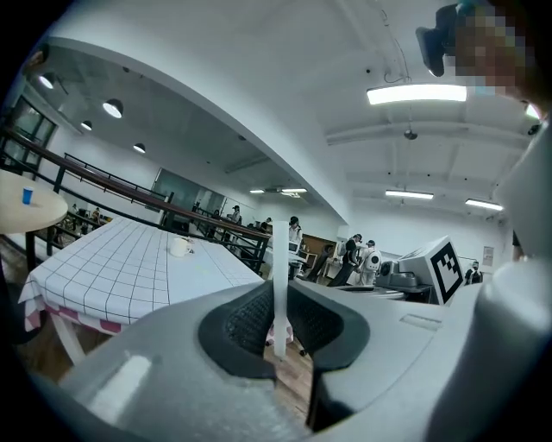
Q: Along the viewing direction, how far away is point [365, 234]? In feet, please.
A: 11.8 ft
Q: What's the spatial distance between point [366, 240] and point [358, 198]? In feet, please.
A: 4.6 ft
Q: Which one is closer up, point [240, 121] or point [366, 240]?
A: point [240, 121]
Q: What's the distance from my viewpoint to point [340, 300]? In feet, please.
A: 0.2 ft
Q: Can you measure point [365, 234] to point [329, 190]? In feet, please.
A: 7.2 ft
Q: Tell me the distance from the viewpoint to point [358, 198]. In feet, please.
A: 13.1 ft
